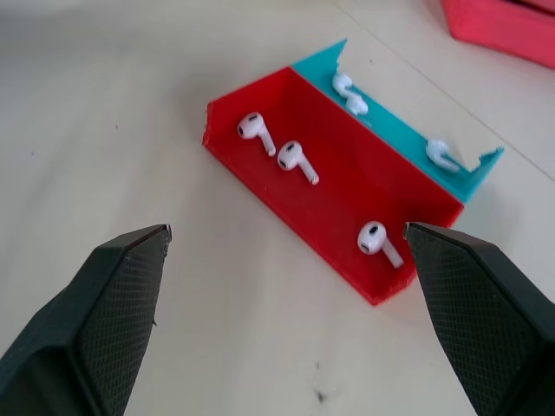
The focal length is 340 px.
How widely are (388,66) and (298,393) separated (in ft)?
1.137

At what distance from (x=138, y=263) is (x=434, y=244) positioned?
7.3cm

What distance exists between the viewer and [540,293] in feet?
0.205

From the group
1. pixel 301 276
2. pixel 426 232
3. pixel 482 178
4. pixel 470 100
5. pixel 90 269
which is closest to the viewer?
pixel 90 269

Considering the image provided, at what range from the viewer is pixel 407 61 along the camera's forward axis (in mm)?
395

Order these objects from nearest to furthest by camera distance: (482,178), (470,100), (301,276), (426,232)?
1. (426,232)
2. (301,276)
3. (482,178)
4. (470,100)

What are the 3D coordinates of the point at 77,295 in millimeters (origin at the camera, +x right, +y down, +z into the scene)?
(-36, 16, 63)

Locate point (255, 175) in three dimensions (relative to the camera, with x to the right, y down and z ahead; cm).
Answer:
(-1.1, -2.3, 24.9)

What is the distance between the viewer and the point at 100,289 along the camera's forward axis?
6.4 centimetres

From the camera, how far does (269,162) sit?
0.259 meters

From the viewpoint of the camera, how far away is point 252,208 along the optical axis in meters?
0.236

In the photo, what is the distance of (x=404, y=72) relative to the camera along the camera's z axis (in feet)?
1.247

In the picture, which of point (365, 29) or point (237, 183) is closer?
point (237, 183)

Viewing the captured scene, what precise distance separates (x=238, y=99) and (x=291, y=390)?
0.194m

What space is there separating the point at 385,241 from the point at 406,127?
0.452ft

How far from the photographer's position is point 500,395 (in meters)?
0.062

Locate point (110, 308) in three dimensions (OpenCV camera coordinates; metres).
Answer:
(-0.031, 0.019, 0.065)

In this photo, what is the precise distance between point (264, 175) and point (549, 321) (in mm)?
206

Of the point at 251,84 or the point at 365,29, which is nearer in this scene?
the point at 251,84

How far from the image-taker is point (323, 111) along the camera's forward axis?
265mm

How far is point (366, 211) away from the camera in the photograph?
253 mm

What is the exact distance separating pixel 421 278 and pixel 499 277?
0.101 ft

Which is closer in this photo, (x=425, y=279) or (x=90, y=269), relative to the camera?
(x=90, y=269)
